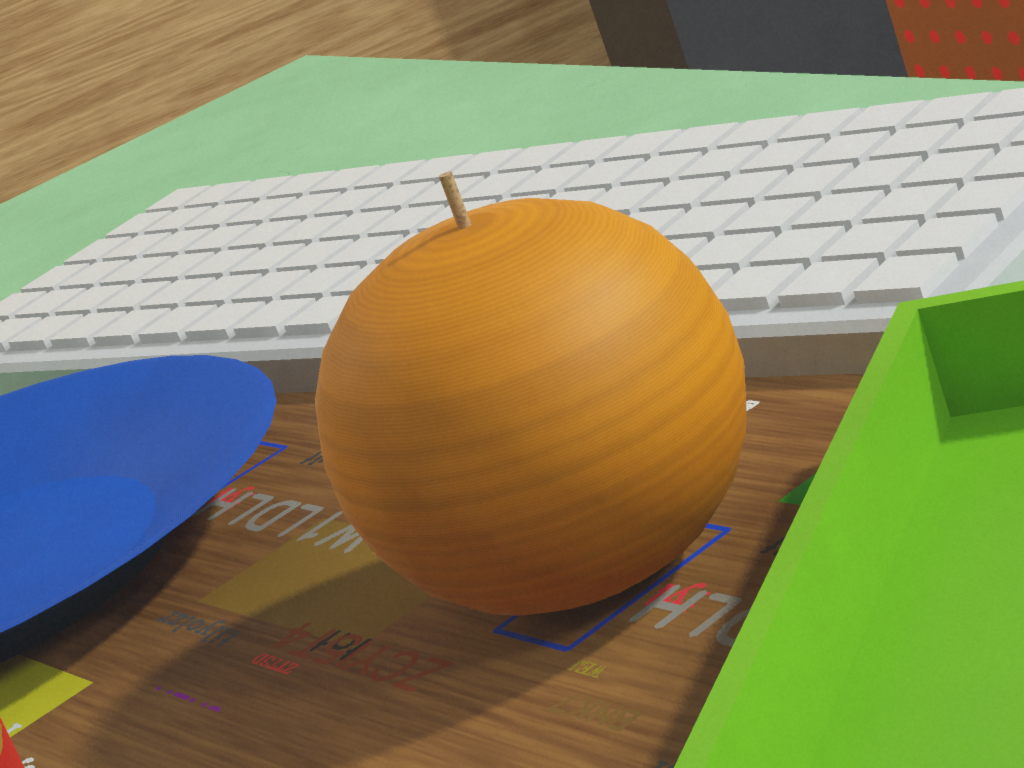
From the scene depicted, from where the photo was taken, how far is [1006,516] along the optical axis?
1.335 ft

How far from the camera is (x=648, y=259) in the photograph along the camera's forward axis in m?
0.414

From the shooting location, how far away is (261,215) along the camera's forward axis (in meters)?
0.713

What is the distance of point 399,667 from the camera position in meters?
0.441

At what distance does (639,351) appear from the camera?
1.320 ft

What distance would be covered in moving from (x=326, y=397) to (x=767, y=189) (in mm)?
187

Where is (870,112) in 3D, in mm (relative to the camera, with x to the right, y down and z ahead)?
(90, -68, 601)

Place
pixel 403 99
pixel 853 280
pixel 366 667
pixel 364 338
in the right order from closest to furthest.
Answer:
pixel 364 338
pixel 366 667
pixel 853 280
pixel 403 99

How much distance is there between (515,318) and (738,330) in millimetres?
116

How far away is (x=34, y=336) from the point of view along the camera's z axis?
2.222 feet

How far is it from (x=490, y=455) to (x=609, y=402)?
22mm

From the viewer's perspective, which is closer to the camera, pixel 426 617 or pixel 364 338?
pixel 364 338

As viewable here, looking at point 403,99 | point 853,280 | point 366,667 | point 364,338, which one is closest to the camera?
point 364,338

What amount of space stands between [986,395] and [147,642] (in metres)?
0.177

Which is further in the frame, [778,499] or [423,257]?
[778,499]

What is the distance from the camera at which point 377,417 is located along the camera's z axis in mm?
407

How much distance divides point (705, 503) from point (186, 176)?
48.5cm

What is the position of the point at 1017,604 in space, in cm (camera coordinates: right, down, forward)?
(8.0, 3.5, 37.9)

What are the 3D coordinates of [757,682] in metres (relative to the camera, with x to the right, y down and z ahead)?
(0.035, 0.043, 0.344)

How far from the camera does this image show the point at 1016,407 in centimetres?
44.4

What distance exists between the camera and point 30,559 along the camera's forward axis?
546 millimetres

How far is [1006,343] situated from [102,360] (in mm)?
288

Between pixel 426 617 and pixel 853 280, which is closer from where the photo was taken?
pixel 426 617
